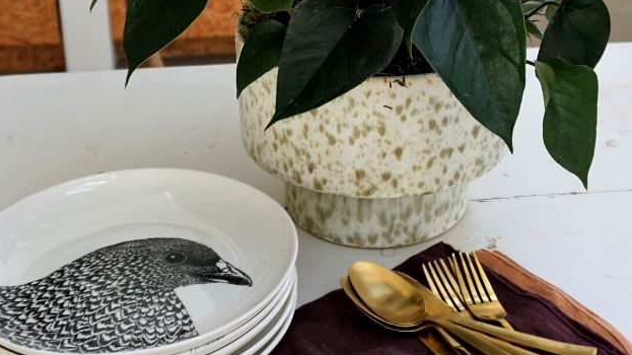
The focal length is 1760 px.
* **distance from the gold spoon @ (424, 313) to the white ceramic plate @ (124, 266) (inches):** 8.0
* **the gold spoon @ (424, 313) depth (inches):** 45.5
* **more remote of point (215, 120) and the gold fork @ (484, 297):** point (215, 120)
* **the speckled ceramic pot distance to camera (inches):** 46.5
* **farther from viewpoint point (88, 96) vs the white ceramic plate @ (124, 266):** point (88, 96)
